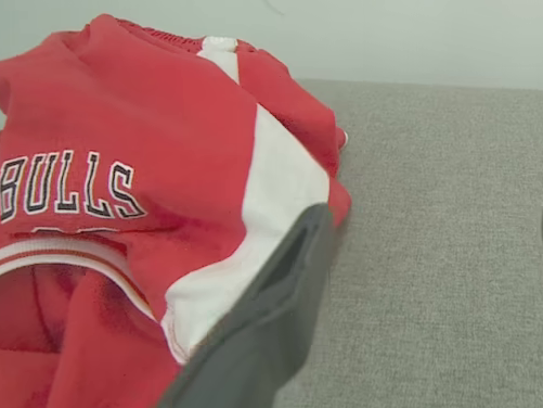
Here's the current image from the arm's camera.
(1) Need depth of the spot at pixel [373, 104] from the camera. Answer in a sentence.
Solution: The camera is separated from the spot at pixel [373, 104] by 40.0 centimeters.
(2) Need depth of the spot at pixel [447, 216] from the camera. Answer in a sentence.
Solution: The camera is separated from the spot at pixel [447, 216] by 28.0 centimeters.
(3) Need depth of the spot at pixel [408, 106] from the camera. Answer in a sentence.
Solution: The camera is separated from the spot at pixel [408, 106] by 38.9 centimeters.
